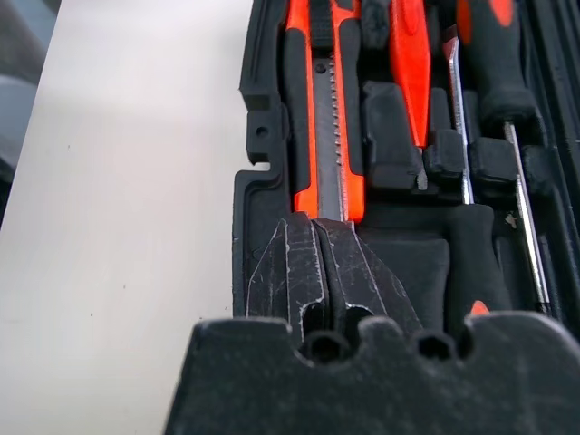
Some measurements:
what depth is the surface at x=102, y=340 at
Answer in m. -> Roughly 0.147 m
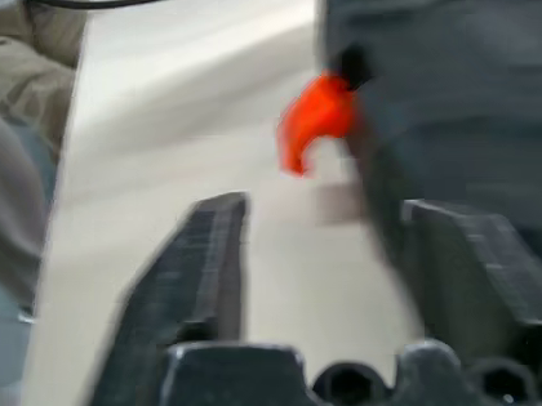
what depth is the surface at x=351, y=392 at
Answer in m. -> Roughly 0.065 m
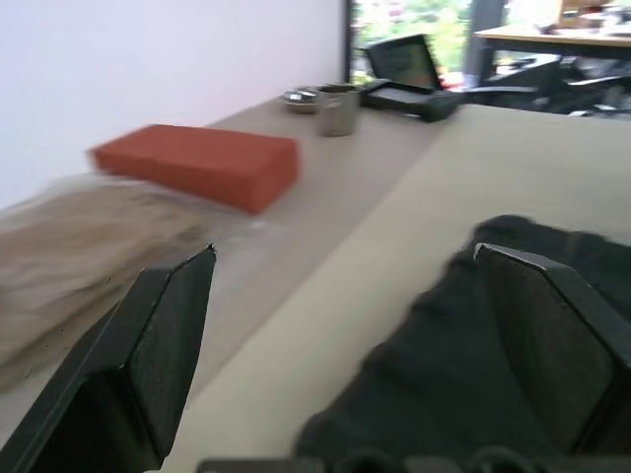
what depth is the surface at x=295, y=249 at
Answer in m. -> Roughly 0.338 m
